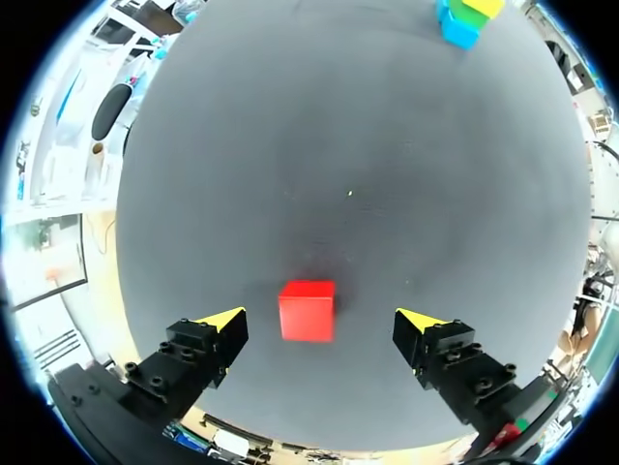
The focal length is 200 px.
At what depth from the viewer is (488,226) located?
116 millimetres

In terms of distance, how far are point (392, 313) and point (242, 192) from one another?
0.14m

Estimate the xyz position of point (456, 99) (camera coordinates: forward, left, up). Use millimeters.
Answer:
(106, -110, 110)

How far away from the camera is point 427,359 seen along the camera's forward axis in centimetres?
6.5

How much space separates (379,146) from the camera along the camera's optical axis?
120 millimetres

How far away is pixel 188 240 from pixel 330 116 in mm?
144

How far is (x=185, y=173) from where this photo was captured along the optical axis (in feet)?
0.45

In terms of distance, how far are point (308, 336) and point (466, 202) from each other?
0.14 m

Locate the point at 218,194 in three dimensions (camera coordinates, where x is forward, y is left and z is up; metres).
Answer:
(0.135, 0.074, 0.031)

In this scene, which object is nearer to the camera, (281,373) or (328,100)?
(328,100)

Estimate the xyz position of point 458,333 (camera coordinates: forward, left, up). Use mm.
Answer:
(61, -56, -39)

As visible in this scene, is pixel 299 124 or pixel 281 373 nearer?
pixel 299 124

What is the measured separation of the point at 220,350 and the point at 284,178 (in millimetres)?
106

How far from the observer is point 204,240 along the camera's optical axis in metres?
0.14

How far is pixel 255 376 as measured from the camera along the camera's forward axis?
0.495 ft

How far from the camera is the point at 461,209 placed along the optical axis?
0.12 m

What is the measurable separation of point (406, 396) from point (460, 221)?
0.17 metres

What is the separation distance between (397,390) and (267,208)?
0.19 metres

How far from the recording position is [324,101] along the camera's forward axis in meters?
0.12

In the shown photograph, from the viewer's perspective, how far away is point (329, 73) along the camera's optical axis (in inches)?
4.57
